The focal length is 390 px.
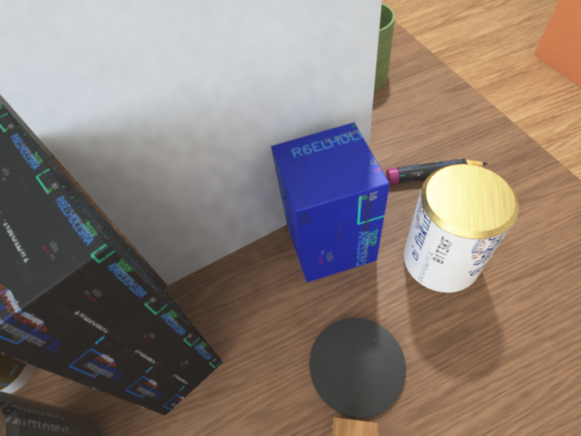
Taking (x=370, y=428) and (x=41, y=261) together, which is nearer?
(x=41, y=261)

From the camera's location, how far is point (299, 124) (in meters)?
0.339

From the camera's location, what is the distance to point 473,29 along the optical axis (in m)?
2.148

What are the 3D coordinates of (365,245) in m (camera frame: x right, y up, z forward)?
(0.072, -0.026, 0.372)

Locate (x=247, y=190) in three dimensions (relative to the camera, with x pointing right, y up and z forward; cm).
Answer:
(-4.1, 2.6, 36.9)

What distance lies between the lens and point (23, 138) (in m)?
0.234

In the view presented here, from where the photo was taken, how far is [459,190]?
1.031 feet

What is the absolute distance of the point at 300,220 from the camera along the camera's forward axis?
307 millimetres

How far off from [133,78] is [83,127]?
0.149ft

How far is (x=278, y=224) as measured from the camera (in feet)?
1.434

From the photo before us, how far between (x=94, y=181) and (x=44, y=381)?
22.6cm

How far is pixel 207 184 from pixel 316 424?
224mm

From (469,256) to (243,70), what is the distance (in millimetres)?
227

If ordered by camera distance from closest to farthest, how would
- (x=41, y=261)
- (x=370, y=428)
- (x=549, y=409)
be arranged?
1. (x=41, y=261)
2. (x=370, y=428)
3. (x=549, y=409)

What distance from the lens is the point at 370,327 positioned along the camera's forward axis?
36.6 centimetres

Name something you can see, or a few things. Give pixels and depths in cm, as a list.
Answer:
- box (85, 290): 19.0 cm
- marker (423, 170): 44.6 cm
- can (458, 226): 29.6 cm

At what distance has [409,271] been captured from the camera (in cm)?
38.9

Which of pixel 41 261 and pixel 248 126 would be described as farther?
pixel 248 126
